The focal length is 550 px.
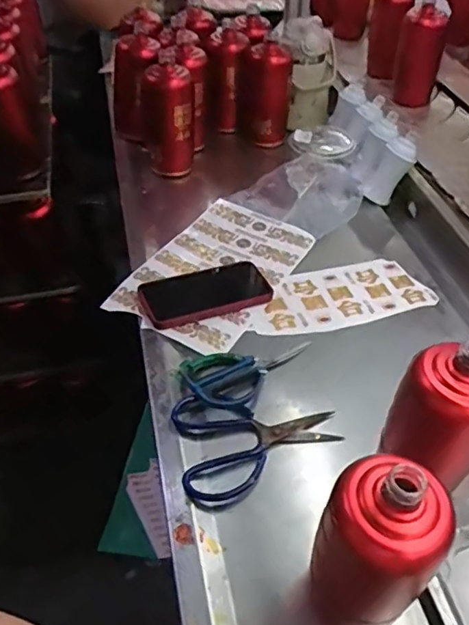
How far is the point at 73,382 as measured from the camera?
121.6 cm

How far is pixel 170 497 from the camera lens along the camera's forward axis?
517 mm

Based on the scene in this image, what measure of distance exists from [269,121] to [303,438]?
0.682 m

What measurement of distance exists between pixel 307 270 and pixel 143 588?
0.783m

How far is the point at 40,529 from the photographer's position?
1.359 metres

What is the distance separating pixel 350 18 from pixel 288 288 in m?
1.161

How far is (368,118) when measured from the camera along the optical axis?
3.189 feet

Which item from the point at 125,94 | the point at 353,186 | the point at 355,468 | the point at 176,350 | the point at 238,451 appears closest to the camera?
the point at 355,468

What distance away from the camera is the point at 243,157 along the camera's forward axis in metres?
1.097

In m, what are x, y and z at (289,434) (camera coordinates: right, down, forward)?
(0.058, 0.128, 0.570)

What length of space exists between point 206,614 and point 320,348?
33.4 cm

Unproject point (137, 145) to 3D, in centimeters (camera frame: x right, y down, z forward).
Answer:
(-17.8, -30.5, 102.3)

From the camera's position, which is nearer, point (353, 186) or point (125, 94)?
point (353, 186)

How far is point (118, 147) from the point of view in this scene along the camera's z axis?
1.070 meters

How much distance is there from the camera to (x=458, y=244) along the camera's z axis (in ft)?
2.623

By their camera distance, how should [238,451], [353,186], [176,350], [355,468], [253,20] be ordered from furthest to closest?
[253,20]
[353,186]
[176,350]
[238,451]
[355,468]

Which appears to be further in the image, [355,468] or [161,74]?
[161,74]

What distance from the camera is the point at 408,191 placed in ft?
3.044

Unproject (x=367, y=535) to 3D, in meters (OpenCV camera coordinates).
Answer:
(0.085, 0.144, 0.344)

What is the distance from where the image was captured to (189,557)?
47.8cm

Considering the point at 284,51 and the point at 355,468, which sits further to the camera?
the point at 284,51

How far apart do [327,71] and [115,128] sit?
42.2 cm

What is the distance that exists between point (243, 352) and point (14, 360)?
2.230ft
